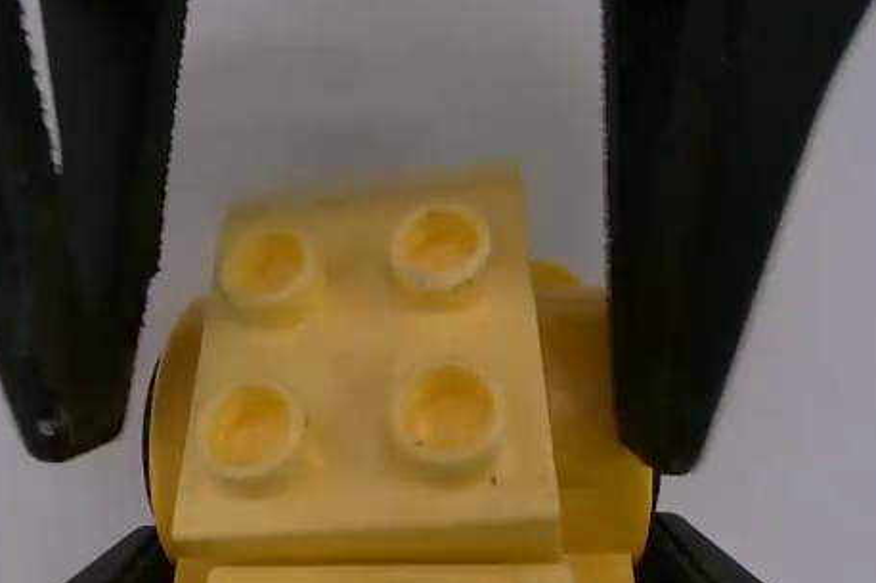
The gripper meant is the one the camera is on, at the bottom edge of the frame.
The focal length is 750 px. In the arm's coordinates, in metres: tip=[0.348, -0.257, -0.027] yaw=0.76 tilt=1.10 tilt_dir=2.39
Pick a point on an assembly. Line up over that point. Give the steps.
Assembly: pixel (375, 371)
Going straight down, the gripper lands at: (404, 564)
Offset right in the image ≈ 0.001 m
Offset up in the image ≈ 0.007 m
Image right, in the arm's axes = (cos(yaw), sin(yaw)) = (cos(0.76), sin(0.76)) = (0.725, 0.689)
Image up, in the arm's axes = (-sin(yaw), cos(yaw)) = (-0.689, 0.725)
Move = offset right × image right + offset up × image up = 0.001 × (0.725, 0.689) + 0.007 × (-0.689, 0.725) = (-0.004, 0.006) m
New position = tip + move = (0.348, -0.257) + (-0.004, 0.006) = (0.344, -0.251) m
Length of the move = √((-0.004)² + 0.006²) = 0.007 m
Lined up already (within 0.02 m)? 0.007 < 0.02, so yes
